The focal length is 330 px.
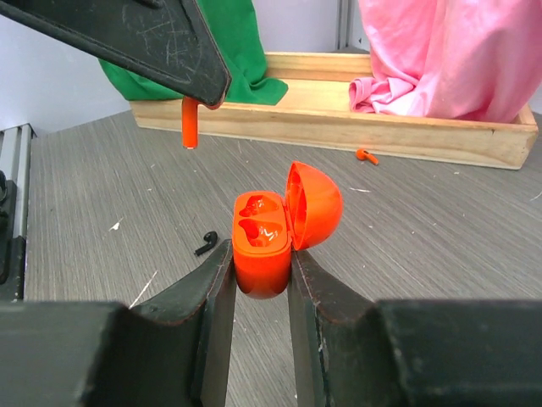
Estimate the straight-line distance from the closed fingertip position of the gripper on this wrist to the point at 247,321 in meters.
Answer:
0.157

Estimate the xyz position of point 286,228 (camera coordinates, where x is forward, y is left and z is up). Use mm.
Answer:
(118, -7, -7)

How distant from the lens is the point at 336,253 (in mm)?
331

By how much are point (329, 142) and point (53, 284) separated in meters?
0.369

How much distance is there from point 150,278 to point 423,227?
28.3 centimetres

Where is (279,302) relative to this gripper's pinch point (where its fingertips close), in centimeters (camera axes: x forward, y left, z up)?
(14.6, -1.4, -6.6)

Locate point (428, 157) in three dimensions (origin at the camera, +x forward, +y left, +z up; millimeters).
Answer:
(425, -207, 64)

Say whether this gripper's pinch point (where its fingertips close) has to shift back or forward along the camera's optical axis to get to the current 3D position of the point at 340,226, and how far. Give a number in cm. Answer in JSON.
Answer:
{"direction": "forward", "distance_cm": 20.7}

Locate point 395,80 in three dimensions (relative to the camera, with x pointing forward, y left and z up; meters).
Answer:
(0.532, -0.207, 0.203)

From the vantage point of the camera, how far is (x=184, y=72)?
0.117m

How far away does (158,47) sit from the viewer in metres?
0.113

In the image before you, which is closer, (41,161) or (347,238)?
(347,238)

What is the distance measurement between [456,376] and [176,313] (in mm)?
55

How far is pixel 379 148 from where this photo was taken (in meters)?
0.440

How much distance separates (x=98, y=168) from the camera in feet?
1.600

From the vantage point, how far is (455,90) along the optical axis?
1.245ft

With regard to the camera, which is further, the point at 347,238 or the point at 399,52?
the point at 399,52

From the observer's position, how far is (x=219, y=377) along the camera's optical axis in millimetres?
97

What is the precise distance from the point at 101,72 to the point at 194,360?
27.27 inches

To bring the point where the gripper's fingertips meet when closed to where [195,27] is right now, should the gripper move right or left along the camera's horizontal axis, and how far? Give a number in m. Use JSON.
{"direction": "left", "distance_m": 0.022}

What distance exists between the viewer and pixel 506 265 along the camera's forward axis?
0.986ft

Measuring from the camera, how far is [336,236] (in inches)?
13.63

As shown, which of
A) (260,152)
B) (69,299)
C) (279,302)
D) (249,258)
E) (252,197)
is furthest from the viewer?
(260,152)

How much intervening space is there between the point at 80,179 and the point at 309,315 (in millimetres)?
489

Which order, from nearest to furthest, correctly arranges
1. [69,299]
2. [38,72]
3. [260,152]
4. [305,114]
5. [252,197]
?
[252,197] → [69,299] → [305,114] → [260,152] → [38,72]

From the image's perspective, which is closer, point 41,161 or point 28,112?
point 41,161

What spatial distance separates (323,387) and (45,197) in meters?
0.497
